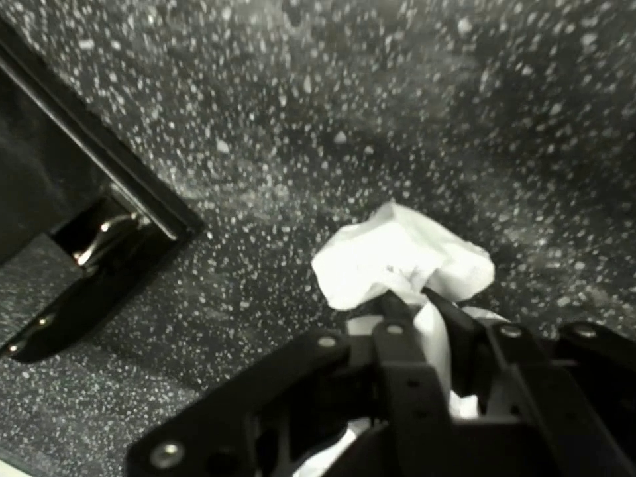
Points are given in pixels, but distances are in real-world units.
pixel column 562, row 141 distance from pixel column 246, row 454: 5 inches.
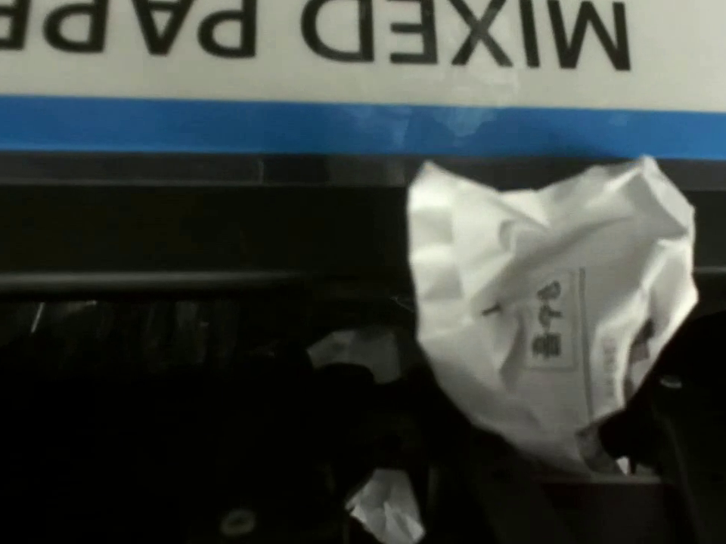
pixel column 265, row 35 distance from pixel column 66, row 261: 2 inches.
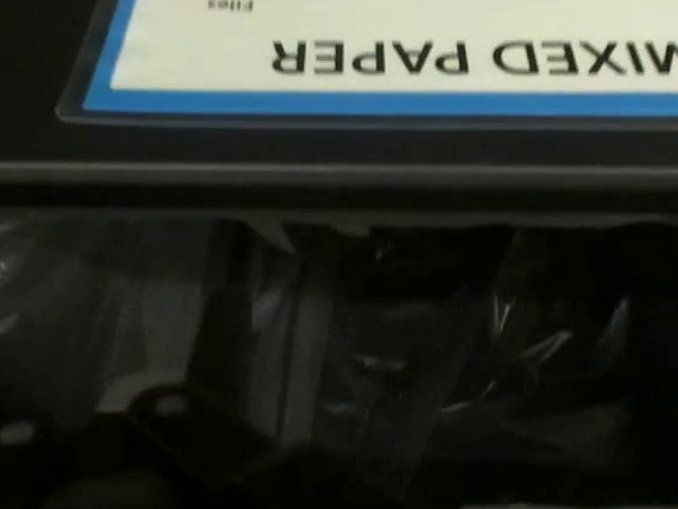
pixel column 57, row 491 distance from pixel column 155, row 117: 7 inches.
